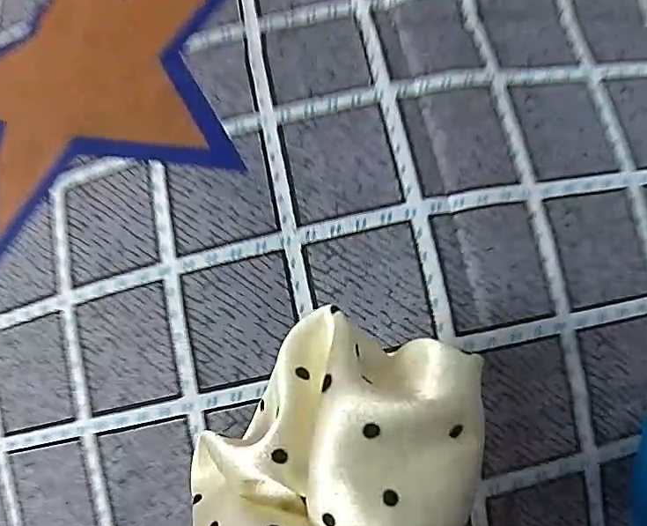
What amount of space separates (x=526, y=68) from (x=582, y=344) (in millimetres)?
87

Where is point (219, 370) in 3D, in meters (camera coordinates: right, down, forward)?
(-0.028, 0.028, 0.142)

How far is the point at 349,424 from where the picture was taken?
0.070 meters

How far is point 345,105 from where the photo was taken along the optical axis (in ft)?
0.514

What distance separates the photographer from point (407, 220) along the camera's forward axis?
14.7 centimetres

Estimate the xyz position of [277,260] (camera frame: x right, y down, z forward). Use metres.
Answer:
(-0.012, -0.001, 0.148)

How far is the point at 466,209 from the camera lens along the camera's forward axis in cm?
14.7

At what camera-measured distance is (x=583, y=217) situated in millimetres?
144

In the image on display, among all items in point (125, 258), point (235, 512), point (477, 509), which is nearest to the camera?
point (235, 512)

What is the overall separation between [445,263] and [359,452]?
0.084m

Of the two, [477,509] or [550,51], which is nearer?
[477,509]

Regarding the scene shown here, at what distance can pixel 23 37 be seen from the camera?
176 millimetres

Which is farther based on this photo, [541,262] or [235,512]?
[541,262]

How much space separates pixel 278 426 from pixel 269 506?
0.042 feet

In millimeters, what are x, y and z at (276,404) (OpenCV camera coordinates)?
(-8, 24, 88)

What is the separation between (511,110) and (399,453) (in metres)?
0.120

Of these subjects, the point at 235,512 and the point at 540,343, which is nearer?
the point at 235,512

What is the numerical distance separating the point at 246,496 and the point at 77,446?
87 mm

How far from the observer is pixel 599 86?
154 mm

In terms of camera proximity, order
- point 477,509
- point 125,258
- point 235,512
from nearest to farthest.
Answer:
point 235,512 → point 477,509 → point 125,258

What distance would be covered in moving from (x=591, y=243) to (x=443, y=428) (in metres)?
0.097

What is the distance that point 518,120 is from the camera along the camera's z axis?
0.152m

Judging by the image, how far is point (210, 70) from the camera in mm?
163
